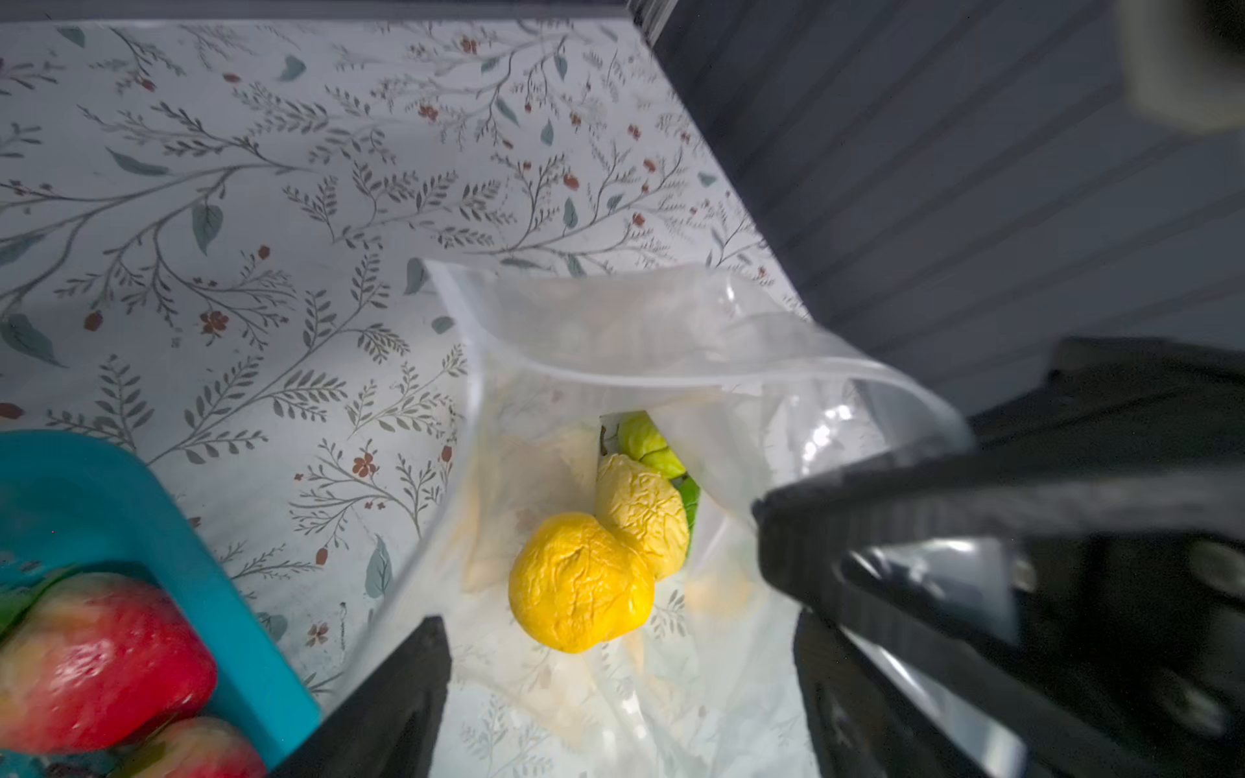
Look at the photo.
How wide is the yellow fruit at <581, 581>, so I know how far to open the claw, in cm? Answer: 5.9 cm
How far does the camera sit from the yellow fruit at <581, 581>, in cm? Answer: About 18.8 cm.
